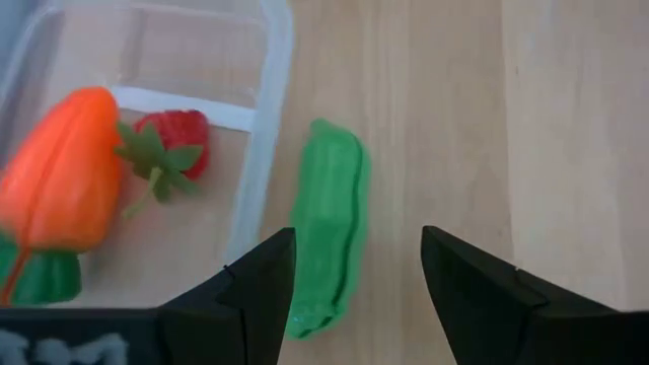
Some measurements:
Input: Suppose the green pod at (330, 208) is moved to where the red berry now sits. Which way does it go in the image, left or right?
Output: left
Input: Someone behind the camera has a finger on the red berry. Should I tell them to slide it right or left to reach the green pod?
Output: right
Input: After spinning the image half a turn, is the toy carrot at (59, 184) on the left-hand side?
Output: no
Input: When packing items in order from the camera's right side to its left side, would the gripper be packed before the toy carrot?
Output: yes
